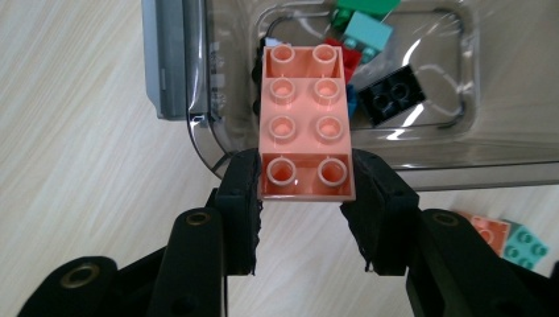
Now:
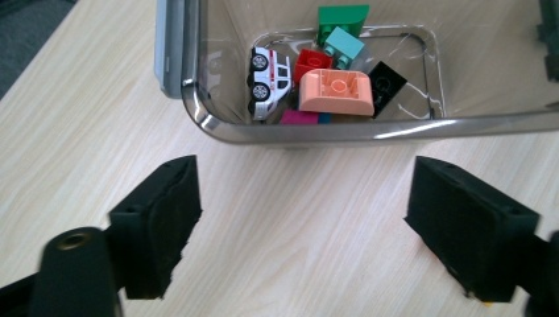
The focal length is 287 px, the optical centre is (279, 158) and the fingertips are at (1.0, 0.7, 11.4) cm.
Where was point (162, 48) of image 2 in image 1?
[155, 56]
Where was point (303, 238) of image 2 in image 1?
[317, 246]
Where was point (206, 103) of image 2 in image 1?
[216, 131]
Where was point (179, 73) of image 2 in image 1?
[183, 94]
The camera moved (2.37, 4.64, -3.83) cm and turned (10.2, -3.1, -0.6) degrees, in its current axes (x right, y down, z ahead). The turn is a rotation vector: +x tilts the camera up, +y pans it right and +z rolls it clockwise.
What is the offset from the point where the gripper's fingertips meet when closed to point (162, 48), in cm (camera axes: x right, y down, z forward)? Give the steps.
Match in image 1: (155, 56)
Lens distortion: small
Corrected for the turn = (155, 56) rotated by (-10.2, 3.1, 0.6) degrees = (179, 111)
Shift in y = 111 − 48 = 63 px
Pixels from centre = 111 − 158 = -47 px
Depth = (focal length × move down − pixels from centre × move ahead) / shift = (287 × 4.64 − (-47) × (-3.83)) / 63 = (1331.68 − 180.01) / 63 = 1151.67 / 63 = 18.3 cm
Right of the camera = (x − centre x) × depth / focal length = (162 − 279) × 18.3 / 287 = -7.5 cm
Down from the camera = (y − centre y) × depth / focal length = (48 − 158) × 18.3 / 287 = -7.0 cm
From the fingertips = (right, down, depth) − fingertips = (-7.5, -7.0, 18.3) − (1.0, 0.7, 11.4) = (-8.5, -7.7, 6.9) cm
Would the fingertips close on that exact spot? no
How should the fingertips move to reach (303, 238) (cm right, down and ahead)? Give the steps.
Match in image 1: (317, 246)
Lens distortion: small
Corrected for the turn = (317, 246) rotated by (-10.2, 3.1, 0.6) degrees = (335, 307)
Shift in y = 307 − 238 = 69 px
Pixels from centre = 307 − 158 = 149 px
Depth = (focal length × move down − pixels from centre × move ahead) / shift = (287 × 4.64 − 149 × (-3.83)) / 69 = (1331.68 − (-570.67)) / 69 = 1902.35 / 69 = 27.6 cm
Right of the camera = (x − centre x) × depth / focal length = (303 − 279) × 27.6 / 287 = 2.3 cm
Down from the camera = (y − centre y) × depth / focal length = (238 − 158) × 27.6 / 287 = 7.7 cm
From the fingertips = (right, down, depth) − fingertips = (2.3, 7.7, 27.6) − (1.0, 0.7, 11.4) = (1.3, 7.0, 16.2) cm
Would the fingertips close on that exact spot? no
